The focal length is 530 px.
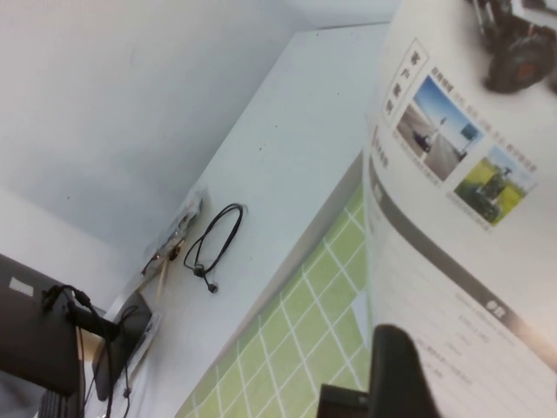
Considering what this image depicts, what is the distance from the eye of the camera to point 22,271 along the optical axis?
0.969 metres

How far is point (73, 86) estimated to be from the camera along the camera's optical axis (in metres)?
1.448

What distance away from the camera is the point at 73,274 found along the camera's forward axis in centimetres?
171.1

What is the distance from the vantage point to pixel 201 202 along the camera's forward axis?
106.5cm

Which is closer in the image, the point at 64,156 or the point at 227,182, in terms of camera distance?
the point at 227,182

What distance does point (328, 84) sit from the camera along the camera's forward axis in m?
0.830

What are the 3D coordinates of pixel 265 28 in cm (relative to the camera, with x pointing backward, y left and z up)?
(-142.4, 2.9, 51.6)

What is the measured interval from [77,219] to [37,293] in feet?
2.410

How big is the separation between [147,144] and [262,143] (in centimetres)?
70.0

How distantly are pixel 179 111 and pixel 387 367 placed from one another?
149.4 cm

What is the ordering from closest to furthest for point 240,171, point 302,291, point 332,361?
1. point 332,361
2. point 302,291
3. point 240,171

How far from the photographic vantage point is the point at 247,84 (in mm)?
1504

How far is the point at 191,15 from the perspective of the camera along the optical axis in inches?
54.88

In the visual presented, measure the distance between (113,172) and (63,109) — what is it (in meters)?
0.223

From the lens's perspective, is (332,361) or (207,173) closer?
(332,361)

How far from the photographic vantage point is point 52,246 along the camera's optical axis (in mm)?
1655

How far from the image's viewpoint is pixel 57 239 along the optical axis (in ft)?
5.401

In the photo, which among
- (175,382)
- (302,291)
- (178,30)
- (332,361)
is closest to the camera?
(332,361)

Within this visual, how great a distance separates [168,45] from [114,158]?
14.39 inches

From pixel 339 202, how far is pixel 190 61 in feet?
3.200

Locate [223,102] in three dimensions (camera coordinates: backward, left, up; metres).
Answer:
(-1.520, 0.154, 0.340)

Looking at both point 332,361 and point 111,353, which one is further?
point 111,353

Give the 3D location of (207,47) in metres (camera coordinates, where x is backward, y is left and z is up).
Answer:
(-1.440, 0.187, 0.470)
